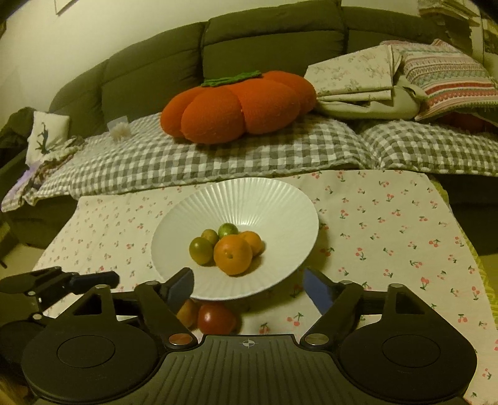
Query: Could a parallel gripper set to 0.01 m close around the green fruit seen at (x=201, y=248)? Yes or no?
Result: no
Query: Which is farther from the spot the photo was taken from, the red tomato seen at (x=215, y=319) or the white ribbed plate?
Result: white ribbed plate
Query: Which is farther out, the orange pumpkin cushion or the green fruit seen at (x=201, y=248)?
Result: orange pumpkin cushion
